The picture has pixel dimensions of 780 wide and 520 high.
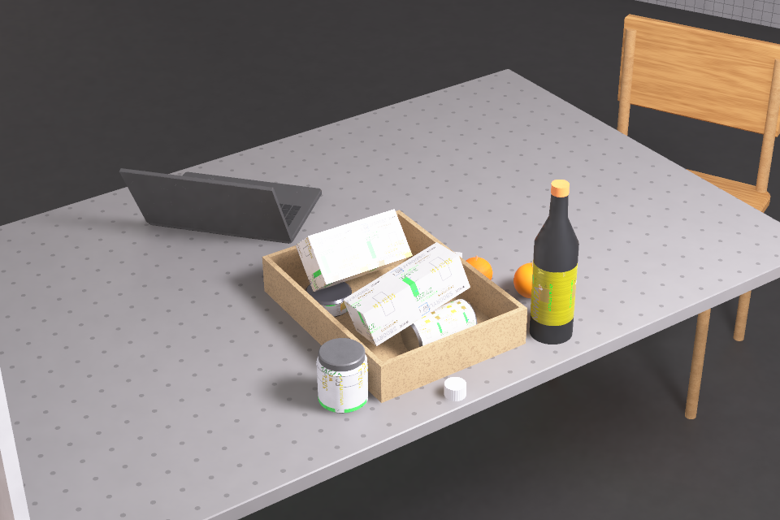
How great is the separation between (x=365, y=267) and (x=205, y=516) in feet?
1.980

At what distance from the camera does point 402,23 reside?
5643 millimetres

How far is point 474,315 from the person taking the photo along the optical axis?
2.457 m

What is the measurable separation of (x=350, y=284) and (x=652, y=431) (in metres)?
1.189

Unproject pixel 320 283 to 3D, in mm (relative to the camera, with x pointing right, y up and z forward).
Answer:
(-123, -41, 2514)

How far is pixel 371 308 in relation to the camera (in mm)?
2364

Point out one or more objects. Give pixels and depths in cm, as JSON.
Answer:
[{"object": "jar", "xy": [342, 375], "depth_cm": 227.2}, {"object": "cap", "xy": [455, 388], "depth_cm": 233.6}]

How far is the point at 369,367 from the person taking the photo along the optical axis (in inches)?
92.15

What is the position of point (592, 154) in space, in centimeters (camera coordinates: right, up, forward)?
(43.7, 22.7, 305.8)

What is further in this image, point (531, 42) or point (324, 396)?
point (531, 42)

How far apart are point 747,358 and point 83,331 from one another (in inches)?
76.23

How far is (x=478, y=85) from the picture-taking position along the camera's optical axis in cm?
335.1

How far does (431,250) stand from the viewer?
2.456 m

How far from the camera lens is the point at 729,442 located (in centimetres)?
346.4

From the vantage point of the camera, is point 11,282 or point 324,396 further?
point 11,282

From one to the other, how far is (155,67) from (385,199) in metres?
2.633

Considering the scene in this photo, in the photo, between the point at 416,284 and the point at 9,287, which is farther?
the point at 9,287

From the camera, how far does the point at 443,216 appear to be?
2.846 meters
